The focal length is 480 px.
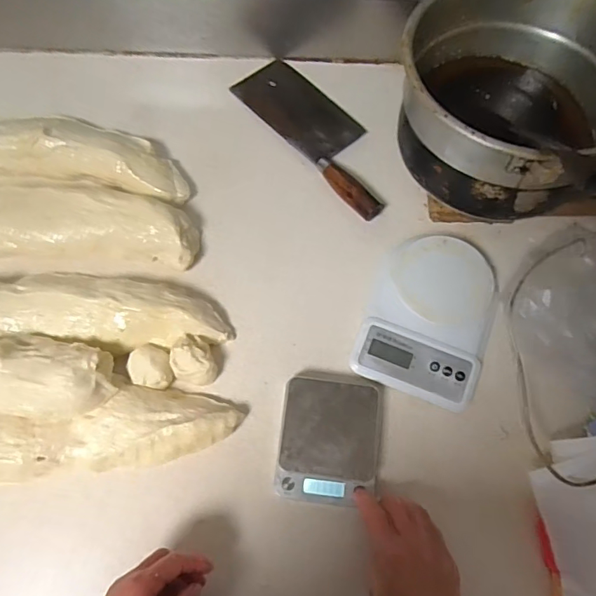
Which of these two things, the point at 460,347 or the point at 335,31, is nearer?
the point at 460,347

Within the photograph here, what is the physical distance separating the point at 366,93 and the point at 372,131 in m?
0.071

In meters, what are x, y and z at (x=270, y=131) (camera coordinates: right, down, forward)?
(-0.038, -0.237, 0.677)

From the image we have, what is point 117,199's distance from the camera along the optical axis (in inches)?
22.65

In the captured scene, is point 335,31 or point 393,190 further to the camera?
point 335,31

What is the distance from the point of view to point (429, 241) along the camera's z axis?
0.590 meters

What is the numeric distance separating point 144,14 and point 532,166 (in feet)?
1.848

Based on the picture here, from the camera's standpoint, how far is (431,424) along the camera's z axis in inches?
21.32

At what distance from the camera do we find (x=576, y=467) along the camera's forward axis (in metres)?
0.468

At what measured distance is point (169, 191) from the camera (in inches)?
24.33

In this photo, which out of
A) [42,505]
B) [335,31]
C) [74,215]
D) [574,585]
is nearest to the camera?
[574,585]

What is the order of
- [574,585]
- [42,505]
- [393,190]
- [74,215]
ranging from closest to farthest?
[574,585] → [42,505] → [74,215] → [393,190]

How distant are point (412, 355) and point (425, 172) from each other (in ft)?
0.722

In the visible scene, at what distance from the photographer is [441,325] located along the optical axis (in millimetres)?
555

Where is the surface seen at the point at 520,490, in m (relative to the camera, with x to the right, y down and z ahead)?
(0.239, 0.207, 0.511)

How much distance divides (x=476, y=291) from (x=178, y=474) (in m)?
0.398

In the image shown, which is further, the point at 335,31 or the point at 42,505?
the point at 335,31

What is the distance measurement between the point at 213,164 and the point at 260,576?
1.677 feet

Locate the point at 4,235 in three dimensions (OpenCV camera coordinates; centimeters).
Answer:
(-35.7, -7.6, 57.8)

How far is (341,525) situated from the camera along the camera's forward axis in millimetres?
494

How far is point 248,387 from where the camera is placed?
557mm

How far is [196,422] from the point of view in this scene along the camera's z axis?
1.640 ft

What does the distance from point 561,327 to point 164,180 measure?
1.623 feet
